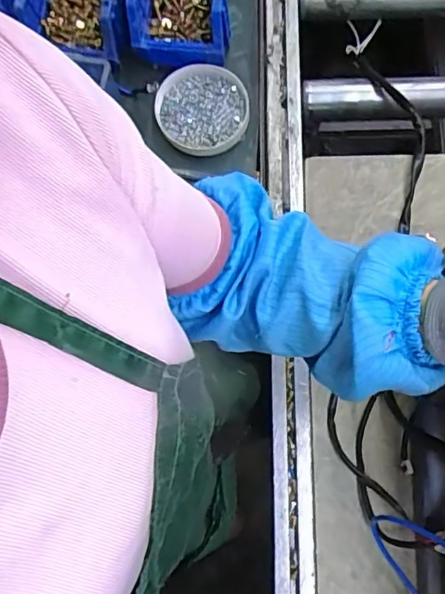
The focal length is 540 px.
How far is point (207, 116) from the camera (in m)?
0.606
